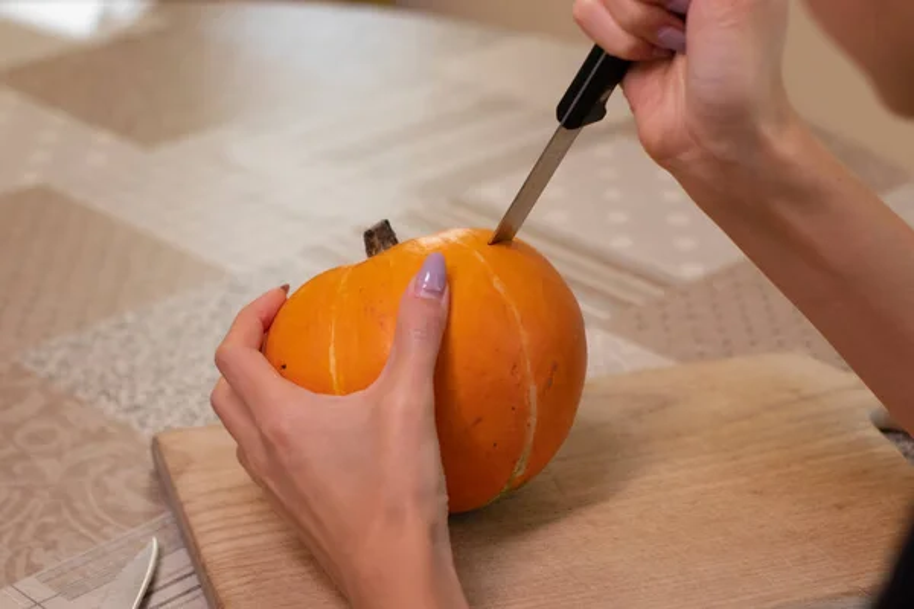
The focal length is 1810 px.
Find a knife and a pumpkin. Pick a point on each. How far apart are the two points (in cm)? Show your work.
Knife: at (570, 125), depth ~ 85.6 cm
Pumpkin: at (477, 350), depth ~ 83.4 cm
Difference across the image ~ 11.5 cm
Depth difference = 85.6 - 83.4 = 2.2 cm
Total distance = sqrt(difference across the image**2 + depth difference**2) = sqrt(11.5**2 + 2.2**2) = 11.7 cm
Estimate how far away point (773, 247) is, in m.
0.857
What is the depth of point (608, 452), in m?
0.938
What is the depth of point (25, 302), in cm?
114.2
